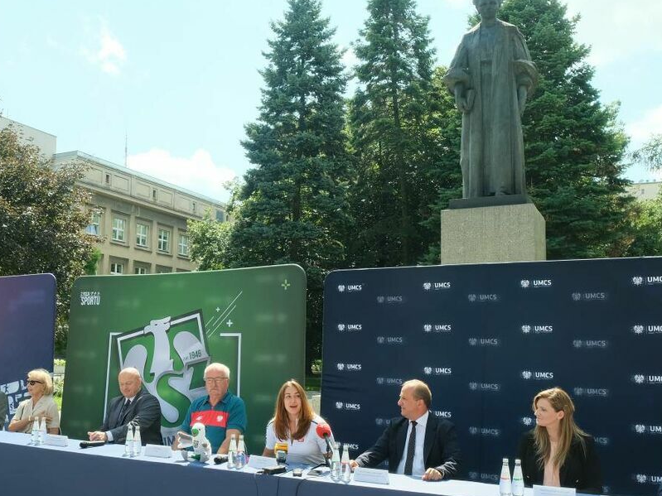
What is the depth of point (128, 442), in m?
4.977
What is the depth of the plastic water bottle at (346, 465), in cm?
405.9
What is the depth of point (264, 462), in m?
4.480
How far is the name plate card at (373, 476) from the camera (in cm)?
399.6
